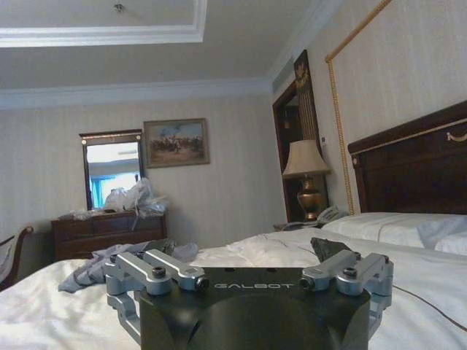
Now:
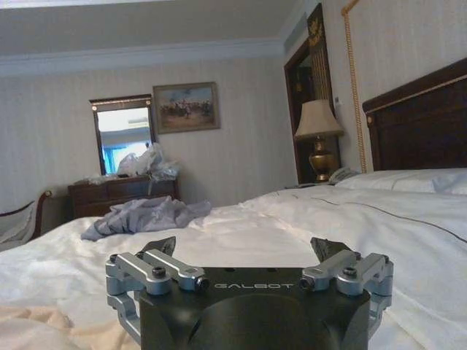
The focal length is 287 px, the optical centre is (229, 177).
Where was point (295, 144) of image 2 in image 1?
[283, 181]
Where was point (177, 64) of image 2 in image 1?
[168, 101]
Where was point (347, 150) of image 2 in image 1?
[335, 189]
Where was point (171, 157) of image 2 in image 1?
[160, 193]
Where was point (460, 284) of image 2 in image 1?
out of view
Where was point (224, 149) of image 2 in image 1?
[213, 184]
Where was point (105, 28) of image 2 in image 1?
[99, 67]
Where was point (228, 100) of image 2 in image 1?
[217, 137]
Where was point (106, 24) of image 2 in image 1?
[100, 63]
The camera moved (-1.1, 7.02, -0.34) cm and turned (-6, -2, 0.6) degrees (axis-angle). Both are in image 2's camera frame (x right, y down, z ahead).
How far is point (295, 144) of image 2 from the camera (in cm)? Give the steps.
Same point in image 1: (283, 181)
Lens distortion: small
Without the rotation = (283, 181) rotated by (6, 2, -0.6) degrees = (294, 150)
Parallax in y = 150 − 144 = 6 px, too small to triangulate
Depth ≈ 380.6 cm
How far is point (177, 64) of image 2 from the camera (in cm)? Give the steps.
Same point in image 1: (168, 101)
Lens distortion: small
Without the rotation = (168, 101) rotated by (6, 2, -0.6) degrees = (176, 69)
Parallax in y = 69 − 64 = 5 px, too small to triangulate
Depth ≈ 369.4 cm
